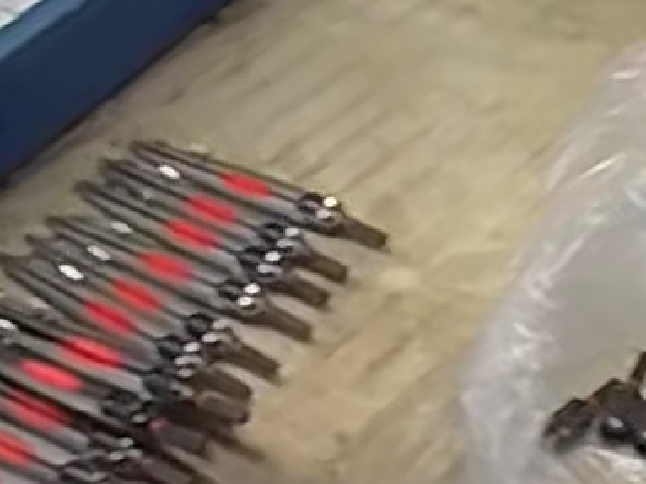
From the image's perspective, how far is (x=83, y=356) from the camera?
52.3 cm

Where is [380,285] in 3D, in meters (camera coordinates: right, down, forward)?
(0.024, 0.018, 0.563)

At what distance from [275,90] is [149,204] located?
0.324ft

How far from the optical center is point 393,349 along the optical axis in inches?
21.14

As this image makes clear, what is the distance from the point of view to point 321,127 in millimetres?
640

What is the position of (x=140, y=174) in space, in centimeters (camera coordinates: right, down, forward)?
(-7.9, -2.9, 60.3)

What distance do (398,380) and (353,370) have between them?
0.018m

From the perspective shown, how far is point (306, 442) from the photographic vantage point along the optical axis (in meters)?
0.506

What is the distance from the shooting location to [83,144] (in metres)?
0.631

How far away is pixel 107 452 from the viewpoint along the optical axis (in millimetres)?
492

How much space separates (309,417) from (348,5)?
0.268m

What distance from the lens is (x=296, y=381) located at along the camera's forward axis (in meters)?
0.525

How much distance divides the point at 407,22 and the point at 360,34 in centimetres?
2.5

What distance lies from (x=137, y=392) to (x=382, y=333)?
10.3 centimetres

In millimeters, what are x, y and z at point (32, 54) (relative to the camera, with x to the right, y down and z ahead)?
(-118, -77, 576)

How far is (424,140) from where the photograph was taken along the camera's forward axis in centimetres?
62.9

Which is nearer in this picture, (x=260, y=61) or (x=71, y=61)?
(x=71, y=61)

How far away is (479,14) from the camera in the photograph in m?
0.691

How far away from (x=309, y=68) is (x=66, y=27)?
131 mm
